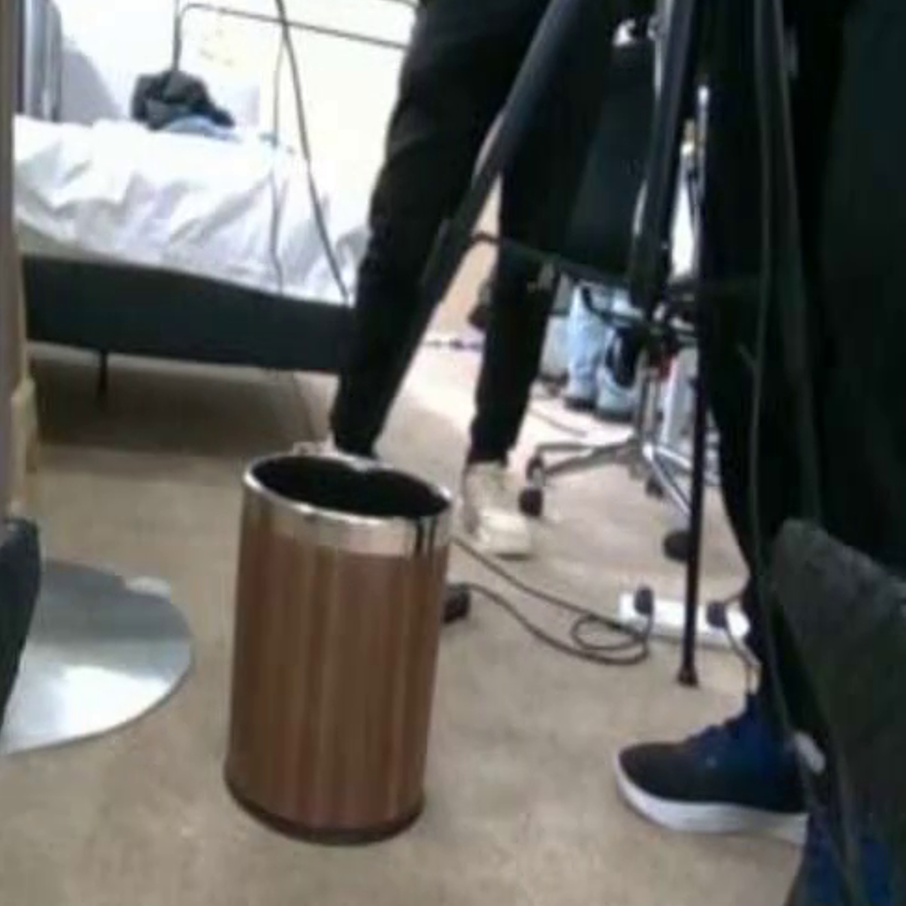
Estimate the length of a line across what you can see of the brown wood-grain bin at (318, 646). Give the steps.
Actual size: about 22.0 cm
Edge pixels: (233, 641), (436, 655)
Apparent size = sqrt((436 - 233)^2 + (655 - 641)^2) = 203 px
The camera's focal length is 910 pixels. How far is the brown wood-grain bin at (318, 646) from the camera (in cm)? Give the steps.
Distance = focal length * actual size / apparent size = 910 * 22.0 / 203 = 98.6 cm
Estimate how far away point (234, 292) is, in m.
2.339
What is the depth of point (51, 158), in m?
2.186
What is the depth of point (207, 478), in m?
2.049
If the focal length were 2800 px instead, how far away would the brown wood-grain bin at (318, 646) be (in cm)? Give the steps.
Distance = focal length * actual size / apparent size = 2800 * 22.0 / 203 = 303.4 cm
